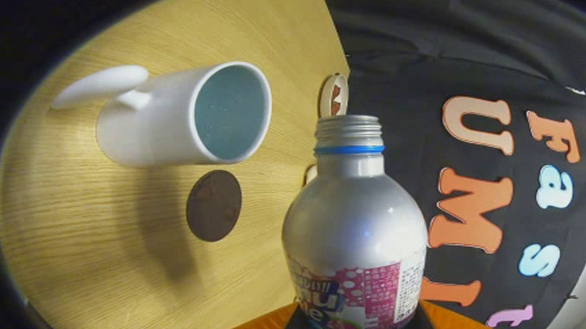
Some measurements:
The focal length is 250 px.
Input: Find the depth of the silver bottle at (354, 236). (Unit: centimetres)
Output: Roughly 8.4 centimetres.
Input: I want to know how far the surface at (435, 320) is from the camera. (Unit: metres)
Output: Looks like 0.084 metres.
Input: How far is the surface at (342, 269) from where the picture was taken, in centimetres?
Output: The camera is 8.5 centimetres from the surface at (342, 269).
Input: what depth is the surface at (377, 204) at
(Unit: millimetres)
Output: Its depth is about 89 millimetres.
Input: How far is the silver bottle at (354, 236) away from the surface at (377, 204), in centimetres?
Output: It's about 1.7 centimetres.
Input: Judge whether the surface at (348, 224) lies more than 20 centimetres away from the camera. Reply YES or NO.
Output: NO
